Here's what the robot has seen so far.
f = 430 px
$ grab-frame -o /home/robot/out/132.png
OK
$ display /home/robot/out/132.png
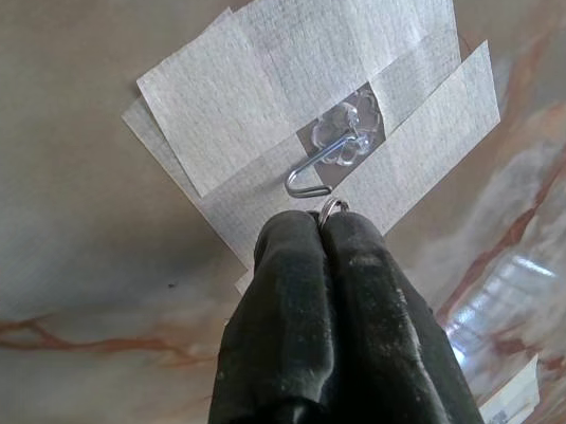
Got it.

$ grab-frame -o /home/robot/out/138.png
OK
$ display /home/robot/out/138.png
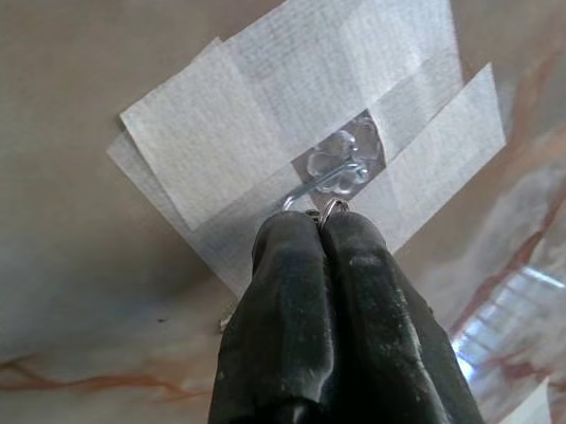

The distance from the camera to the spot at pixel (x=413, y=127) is 131 millimeters.
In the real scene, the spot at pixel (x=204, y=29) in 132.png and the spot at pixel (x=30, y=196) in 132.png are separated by 55 millimeters, point to point.
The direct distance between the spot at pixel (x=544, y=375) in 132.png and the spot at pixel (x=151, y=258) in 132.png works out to 305 millimeters.
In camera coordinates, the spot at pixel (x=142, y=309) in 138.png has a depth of 112 millimeters.
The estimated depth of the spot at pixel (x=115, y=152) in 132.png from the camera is 99 millimeters.
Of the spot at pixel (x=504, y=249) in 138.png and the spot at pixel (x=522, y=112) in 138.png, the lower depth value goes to the spot at pixel (x=522, y=112) in 138.png.
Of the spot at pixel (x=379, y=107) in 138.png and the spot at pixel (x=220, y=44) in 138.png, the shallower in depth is the spot at pixel (x=220, y=44) in 138.png.
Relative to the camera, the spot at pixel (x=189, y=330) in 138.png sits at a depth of 122 millimeters.
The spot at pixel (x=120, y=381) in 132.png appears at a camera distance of 126 millimeters.
